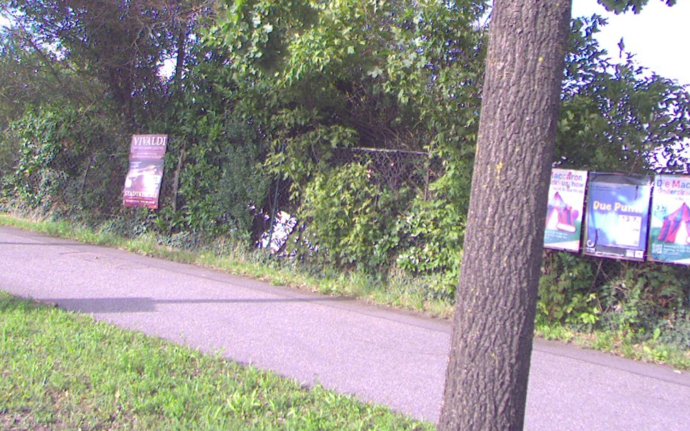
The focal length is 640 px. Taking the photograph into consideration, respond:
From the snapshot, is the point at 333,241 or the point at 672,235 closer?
the point at 672,235

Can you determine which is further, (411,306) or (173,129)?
(173,129)

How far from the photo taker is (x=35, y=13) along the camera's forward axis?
10.1 meters

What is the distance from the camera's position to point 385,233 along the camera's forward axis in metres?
8.32

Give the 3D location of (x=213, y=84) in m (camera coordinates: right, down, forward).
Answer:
(-2.09, -2.01, 10.12)

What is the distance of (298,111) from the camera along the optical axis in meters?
10.4

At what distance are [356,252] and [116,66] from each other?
5622 millimetres

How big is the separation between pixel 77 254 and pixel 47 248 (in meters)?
0.71

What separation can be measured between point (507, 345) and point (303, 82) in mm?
4417

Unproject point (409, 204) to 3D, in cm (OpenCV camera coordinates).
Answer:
(84, -14, 836)

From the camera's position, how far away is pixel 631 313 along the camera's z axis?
21.7 ft

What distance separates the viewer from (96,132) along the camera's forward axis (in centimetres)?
1142

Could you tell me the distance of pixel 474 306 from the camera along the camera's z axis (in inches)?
296

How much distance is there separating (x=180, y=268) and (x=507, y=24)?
7.35 metres

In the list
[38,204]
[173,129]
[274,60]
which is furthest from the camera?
[38,204]

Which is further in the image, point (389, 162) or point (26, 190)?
point (26, 190)

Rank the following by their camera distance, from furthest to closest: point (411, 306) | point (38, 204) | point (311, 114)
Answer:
point (38, 204)
point (311, 114)
point (411, 306)

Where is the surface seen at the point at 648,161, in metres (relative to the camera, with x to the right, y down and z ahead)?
(3.36, -0.57, 7.22)

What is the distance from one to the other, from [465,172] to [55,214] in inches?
307

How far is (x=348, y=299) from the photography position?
7.84 meters

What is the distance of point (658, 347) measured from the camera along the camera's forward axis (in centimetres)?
664

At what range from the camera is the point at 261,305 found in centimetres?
701

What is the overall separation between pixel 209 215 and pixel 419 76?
3701 mm
